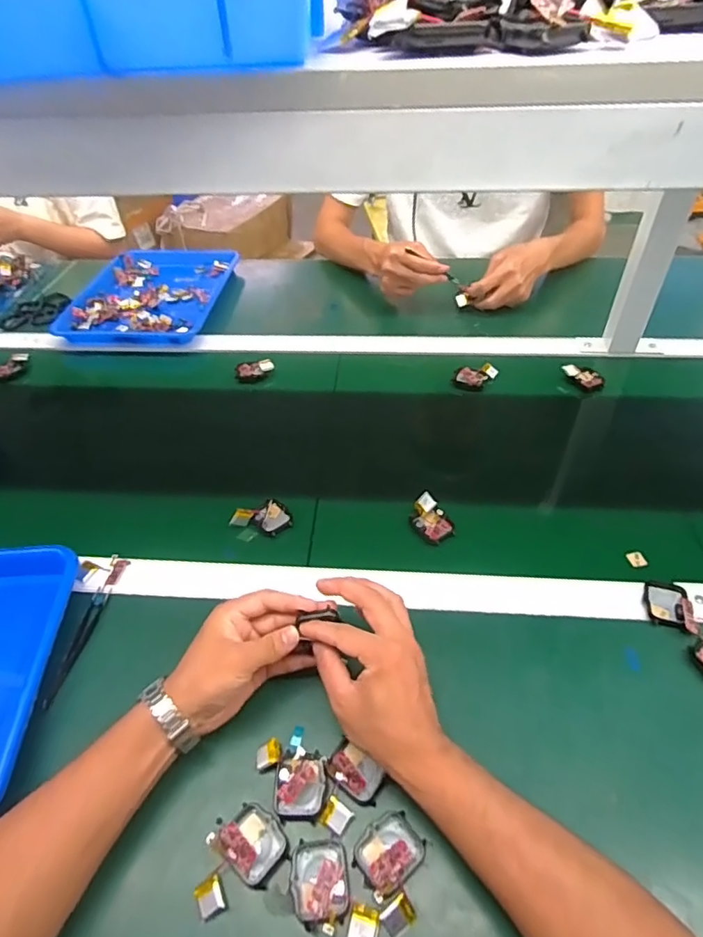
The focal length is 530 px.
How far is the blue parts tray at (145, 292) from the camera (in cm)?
97.6
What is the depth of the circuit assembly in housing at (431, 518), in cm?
58.4
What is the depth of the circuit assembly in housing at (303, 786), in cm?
41.2
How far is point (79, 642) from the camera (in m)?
0.503
